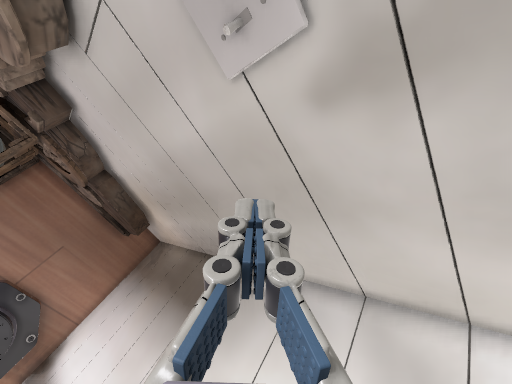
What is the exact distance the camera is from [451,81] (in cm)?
17.3

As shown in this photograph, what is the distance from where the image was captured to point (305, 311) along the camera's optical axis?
0.245 ft

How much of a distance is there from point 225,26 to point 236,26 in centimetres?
1.1

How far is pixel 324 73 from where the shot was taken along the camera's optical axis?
219mm

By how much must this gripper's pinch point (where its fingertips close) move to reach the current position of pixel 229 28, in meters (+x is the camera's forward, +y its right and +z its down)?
(0.077, -0.024, -0.175)

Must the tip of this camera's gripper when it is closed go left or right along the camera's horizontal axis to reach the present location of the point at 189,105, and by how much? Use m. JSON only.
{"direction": "left", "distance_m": 0.103}

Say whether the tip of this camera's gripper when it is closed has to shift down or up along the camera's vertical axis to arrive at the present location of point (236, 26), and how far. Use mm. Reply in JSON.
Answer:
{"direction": "up", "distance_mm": 180}

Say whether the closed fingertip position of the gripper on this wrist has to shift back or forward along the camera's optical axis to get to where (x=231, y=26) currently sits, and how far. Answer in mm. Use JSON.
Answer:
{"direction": "forward", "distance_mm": 78}

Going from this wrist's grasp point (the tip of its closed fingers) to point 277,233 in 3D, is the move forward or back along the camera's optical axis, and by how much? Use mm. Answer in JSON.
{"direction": "back", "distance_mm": 25}

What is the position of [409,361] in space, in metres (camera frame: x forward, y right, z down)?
(0.350, 0.235, 0.259)

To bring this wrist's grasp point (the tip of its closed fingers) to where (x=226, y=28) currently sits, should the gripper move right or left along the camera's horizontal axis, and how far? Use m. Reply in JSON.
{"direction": "left", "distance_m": 0.027}

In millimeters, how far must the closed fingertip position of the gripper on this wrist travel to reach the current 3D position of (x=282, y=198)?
254

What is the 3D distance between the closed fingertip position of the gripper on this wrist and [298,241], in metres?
0.337

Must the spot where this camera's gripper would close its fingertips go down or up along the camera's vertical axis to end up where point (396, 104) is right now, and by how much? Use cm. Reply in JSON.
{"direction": "up", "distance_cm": 9.9}

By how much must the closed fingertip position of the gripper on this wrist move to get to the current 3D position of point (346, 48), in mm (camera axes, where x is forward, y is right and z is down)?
(57, 78, -144)

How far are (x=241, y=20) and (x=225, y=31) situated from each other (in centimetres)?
1.9

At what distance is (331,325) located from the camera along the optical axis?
0.450m

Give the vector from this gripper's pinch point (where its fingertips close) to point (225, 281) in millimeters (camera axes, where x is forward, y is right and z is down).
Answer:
(-54, -10, 12)

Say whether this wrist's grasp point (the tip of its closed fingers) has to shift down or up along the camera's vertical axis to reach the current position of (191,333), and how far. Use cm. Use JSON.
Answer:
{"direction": "down", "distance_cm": 2.0}
